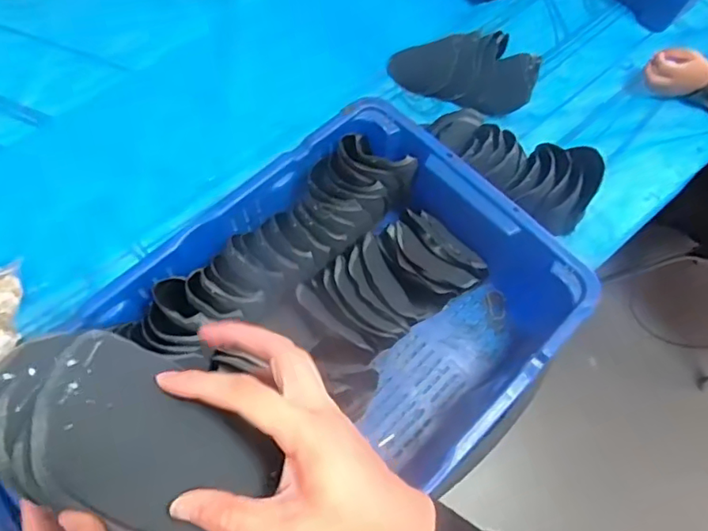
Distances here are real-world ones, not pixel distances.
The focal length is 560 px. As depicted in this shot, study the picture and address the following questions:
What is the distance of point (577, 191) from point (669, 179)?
1.027 ft

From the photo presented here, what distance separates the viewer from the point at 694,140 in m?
1.077

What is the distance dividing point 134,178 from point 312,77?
40.1 centimetres

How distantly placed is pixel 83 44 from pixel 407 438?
895mm

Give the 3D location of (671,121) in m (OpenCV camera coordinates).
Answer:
(0.598, -0.271, 1.074)

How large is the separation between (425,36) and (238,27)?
381mm

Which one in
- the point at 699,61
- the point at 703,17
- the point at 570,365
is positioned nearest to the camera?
the point at 699,61

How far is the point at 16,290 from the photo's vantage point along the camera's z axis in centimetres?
81.3

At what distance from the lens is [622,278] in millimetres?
1698

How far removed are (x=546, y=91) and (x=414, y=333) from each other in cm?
58.4

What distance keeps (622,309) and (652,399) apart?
34.4 cm

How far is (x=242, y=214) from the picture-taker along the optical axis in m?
0.784

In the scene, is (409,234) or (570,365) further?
(570,365)

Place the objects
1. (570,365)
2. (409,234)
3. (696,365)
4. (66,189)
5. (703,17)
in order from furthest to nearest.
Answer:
1. (570,365)
2. (696,365)
3. (703,17)
4. (66,189)
5. (409,234)

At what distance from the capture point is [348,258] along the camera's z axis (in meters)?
0.783

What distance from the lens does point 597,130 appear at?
1.079 metres

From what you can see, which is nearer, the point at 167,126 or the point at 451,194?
the point at 451,194

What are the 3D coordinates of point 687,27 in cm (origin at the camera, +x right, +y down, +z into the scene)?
(71.4, -51.0, 122.4)

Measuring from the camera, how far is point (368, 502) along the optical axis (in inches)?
12.19

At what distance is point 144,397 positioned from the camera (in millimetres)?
306

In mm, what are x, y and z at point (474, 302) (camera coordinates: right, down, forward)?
(187, 58, 879)

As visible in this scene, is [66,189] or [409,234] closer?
[409,234]

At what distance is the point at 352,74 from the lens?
1.120 metres
